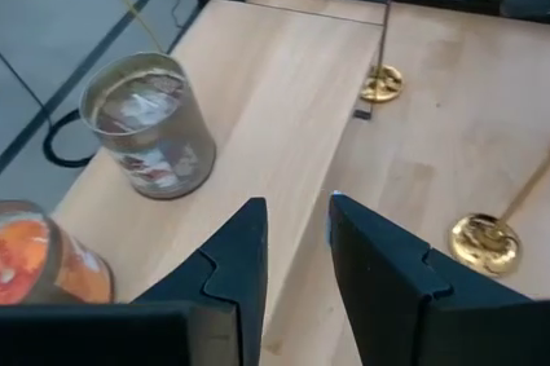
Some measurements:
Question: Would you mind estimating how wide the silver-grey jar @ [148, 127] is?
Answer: Around 2.7 inches, I'd say.

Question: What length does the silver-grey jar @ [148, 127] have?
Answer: Somewhere around 4.5 inches.

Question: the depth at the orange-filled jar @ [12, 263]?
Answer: It's 9.6 inches away.

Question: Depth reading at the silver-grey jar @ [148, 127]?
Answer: Roughly 10.5 inches.

